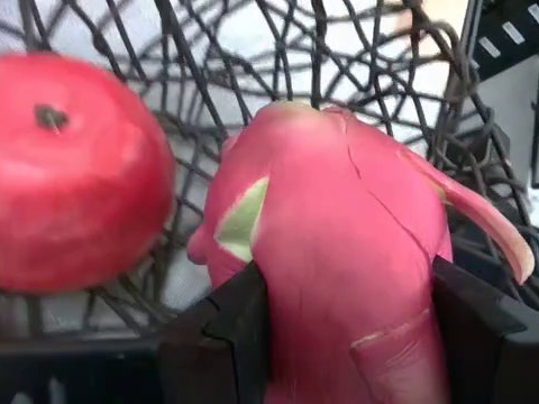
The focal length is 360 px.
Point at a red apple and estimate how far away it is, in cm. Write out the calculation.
Pixel: (51, 168)
Endpoints: (58, 56), (58, 292)
Span in pixels = 292 - 56 = 236 px
True span ≈ 7.4 cm
Distance from the camera = focal length × true span / span in pixels = 360 × 7.4 / 236 = 11.3 cm
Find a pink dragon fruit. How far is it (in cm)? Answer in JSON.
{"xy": [336, 247], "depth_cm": 8.6}
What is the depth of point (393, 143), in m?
0.11
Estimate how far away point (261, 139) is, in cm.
10.7
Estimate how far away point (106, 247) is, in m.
0.11
